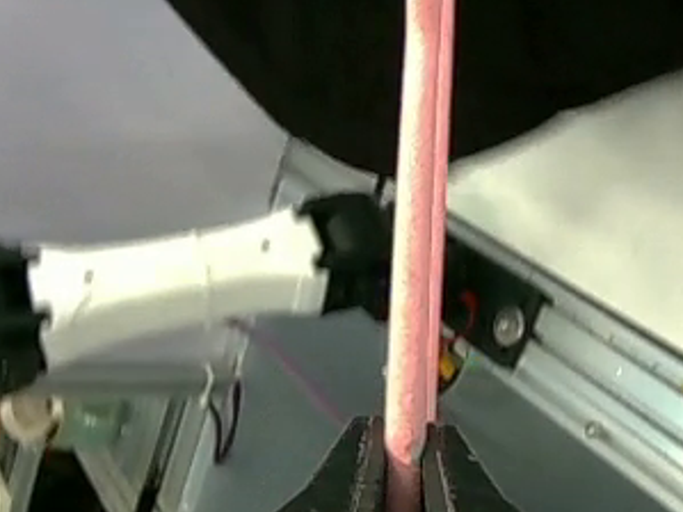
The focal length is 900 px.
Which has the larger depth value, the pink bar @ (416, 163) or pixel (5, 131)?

pixel (5, 131)

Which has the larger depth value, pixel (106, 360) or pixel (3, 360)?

pixel (106, 360)

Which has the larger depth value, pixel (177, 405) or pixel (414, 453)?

pixel (177, 405)

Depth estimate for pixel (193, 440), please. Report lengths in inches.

42.4

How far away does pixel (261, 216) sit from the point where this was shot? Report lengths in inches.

38.8

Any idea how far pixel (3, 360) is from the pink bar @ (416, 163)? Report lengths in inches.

18.8

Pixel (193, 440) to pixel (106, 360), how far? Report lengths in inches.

7.5

